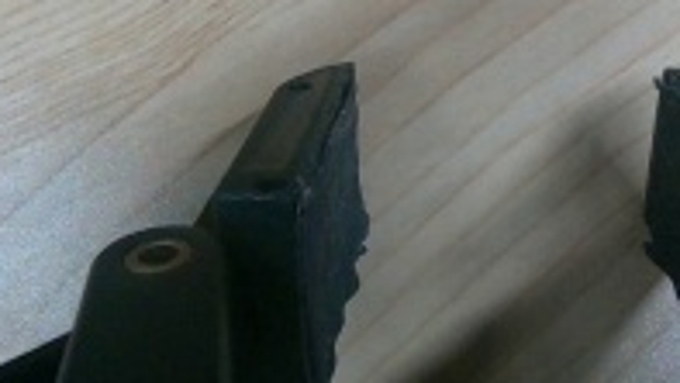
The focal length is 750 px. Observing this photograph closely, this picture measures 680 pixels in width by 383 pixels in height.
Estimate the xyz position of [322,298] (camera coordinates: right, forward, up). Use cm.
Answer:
(-0.1, 7.9, -1.1)

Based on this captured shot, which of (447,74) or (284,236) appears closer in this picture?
(284,236)

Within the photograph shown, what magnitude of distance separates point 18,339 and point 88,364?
57mm

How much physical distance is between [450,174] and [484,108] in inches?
0.46

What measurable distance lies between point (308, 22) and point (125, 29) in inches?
1.15

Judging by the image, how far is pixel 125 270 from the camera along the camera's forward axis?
7.1cm

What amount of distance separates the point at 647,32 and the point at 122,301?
3.45 inches

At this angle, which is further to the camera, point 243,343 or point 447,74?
point 447,74

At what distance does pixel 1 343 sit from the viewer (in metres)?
0.112

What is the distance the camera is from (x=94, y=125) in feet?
0.391

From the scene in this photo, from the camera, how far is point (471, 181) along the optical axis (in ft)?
0.361

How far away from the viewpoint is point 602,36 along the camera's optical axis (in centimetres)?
11.3

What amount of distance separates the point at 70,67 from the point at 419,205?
0.059 m

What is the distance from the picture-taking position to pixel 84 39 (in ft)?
0.404

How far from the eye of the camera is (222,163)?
0.377ft

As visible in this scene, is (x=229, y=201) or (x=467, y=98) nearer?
(x=229, y=201)

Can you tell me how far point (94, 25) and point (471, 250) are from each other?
0.069 m

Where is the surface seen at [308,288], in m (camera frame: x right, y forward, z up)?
(-0.003, 0.075, -0.009)

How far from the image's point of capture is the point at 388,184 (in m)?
0.111

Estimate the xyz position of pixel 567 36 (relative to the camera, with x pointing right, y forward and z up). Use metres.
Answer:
(0.036, 0.114, 0.025)

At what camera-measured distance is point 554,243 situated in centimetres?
10.6
